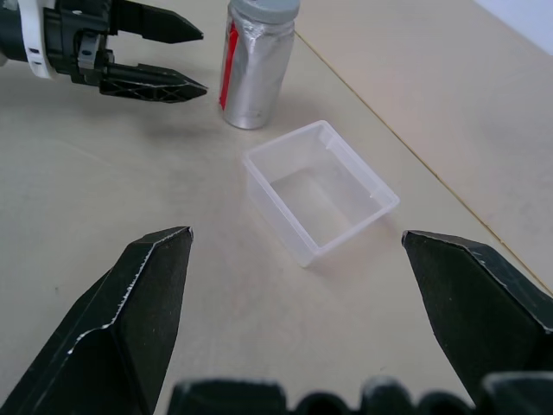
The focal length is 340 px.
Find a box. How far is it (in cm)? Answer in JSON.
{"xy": [320, 189], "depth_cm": 28.7}
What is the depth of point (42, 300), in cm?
19.5
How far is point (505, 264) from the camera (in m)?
0.070
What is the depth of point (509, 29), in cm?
55.6
